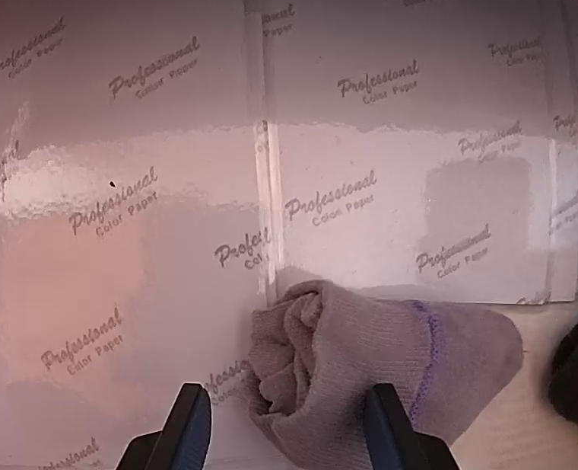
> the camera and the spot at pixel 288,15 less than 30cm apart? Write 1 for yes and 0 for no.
1
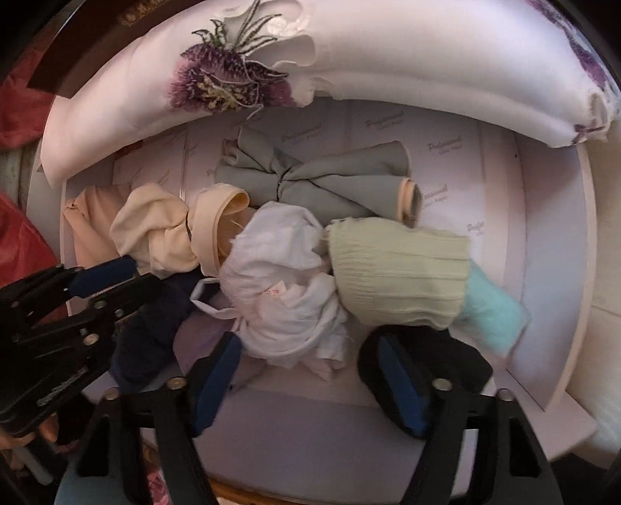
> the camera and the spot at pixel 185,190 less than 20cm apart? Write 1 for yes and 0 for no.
0
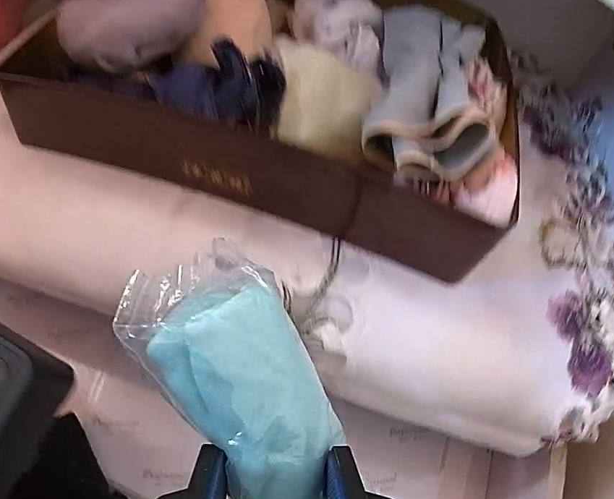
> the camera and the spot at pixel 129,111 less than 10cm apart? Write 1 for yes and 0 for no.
0
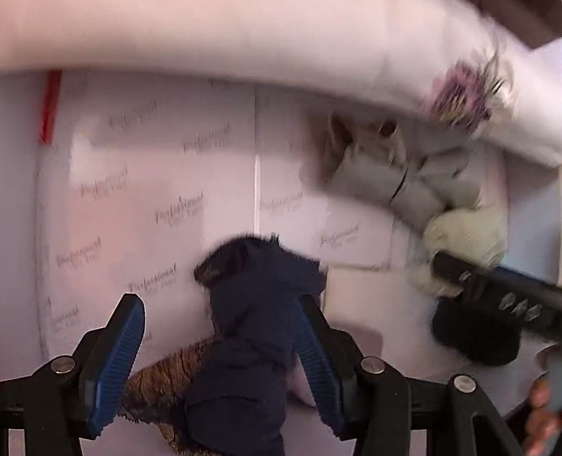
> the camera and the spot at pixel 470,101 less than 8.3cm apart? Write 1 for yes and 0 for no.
0
